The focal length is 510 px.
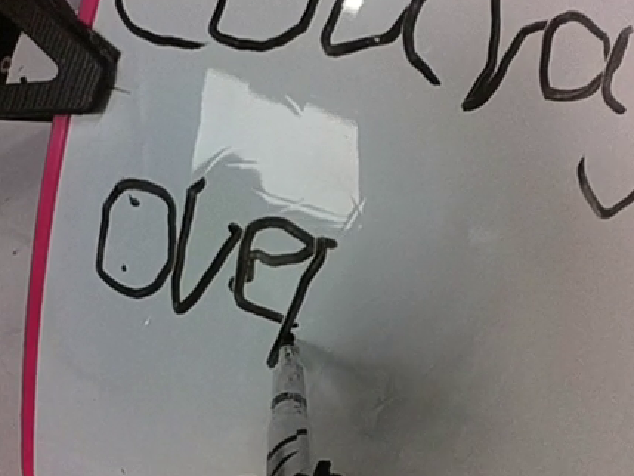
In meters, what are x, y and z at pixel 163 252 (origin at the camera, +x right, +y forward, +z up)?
(-0.045, 0.143, -0.004)

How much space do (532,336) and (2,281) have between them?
1.047 feet

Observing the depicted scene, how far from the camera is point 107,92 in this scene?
0.448 feet

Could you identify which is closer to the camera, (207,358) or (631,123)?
(631,123)

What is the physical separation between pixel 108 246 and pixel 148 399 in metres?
0.05

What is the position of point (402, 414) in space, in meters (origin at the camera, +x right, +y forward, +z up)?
(0.026, 0.142, -0.052)

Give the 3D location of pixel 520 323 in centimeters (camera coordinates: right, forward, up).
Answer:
(5.7, 13.2, -2.3)

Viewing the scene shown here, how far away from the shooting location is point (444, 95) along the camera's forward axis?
0.407 feet

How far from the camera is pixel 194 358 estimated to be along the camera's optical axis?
14.8 centimetres

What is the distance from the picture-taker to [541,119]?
0.399ft

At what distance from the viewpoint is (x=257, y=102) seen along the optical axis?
0.431 feet

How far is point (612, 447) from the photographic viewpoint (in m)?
0.14

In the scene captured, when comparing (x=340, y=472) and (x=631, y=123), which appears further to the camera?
(x=340, y=472)

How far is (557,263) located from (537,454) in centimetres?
6.1

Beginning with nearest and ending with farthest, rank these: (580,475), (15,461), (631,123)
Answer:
(631,123), (580,475), (15,461)

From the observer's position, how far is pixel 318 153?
132 mm

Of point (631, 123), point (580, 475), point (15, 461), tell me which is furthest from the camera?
point (15, 461)

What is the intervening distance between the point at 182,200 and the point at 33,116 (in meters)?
0.05

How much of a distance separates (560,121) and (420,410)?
8.9cm

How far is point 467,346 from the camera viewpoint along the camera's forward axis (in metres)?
0.14

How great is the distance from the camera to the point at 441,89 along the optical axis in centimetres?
12.4

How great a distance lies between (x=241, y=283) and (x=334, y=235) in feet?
0.10

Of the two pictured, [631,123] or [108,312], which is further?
[108,312]
